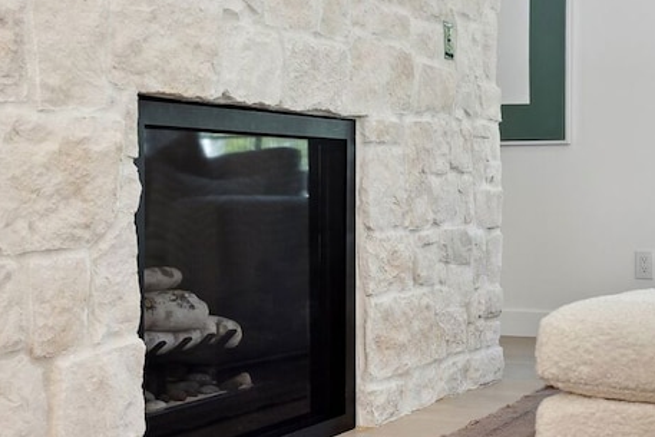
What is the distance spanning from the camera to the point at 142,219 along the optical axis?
2254 millimetres

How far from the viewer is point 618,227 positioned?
198 inches

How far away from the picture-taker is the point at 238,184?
2.74 meters

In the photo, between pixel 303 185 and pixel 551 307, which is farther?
pixel 551 307

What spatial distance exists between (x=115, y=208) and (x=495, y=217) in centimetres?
208

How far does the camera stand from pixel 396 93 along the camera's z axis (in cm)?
326

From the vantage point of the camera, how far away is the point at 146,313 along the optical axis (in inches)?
97.1

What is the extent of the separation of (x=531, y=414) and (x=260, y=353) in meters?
0.88

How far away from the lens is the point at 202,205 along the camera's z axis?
2608 mm

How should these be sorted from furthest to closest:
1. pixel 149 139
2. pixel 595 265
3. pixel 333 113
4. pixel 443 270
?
pixel 595 265
pixel 443 270
pixel 333 113
pixel 149 139

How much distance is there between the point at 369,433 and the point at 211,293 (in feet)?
2.32

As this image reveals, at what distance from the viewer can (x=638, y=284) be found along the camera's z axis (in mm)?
5003

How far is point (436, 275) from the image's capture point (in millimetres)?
3513

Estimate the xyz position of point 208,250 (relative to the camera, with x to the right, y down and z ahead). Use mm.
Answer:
(-277, 73, 2629)

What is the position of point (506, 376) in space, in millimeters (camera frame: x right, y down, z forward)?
(653, 575, 4065)

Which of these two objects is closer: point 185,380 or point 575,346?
point 575,346

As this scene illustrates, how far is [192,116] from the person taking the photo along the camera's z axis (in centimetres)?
242

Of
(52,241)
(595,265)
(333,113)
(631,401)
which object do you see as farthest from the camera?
(595,265)

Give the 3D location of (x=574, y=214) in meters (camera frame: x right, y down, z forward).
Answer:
(1.13, -0.02, 5.11)

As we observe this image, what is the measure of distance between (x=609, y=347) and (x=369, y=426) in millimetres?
1613

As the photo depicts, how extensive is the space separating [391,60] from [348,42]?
0.27 metres

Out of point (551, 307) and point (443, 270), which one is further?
point (551, 307)

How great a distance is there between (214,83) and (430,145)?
47.1 inches
